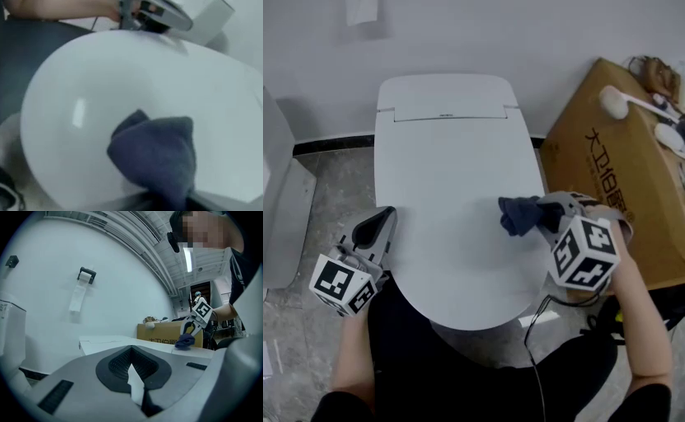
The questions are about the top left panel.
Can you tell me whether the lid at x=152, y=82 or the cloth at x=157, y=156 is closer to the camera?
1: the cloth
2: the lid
1
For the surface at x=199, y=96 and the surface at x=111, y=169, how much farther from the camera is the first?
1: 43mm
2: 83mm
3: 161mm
2
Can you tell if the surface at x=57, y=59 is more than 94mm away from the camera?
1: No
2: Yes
2
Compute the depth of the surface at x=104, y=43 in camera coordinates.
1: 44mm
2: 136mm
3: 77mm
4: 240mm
4
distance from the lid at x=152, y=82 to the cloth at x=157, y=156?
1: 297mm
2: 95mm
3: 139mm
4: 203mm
3
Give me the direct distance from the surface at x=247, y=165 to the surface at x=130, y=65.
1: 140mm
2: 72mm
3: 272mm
3
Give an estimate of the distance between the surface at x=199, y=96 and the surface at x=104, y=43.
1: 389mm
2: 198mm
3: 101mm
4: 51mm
2
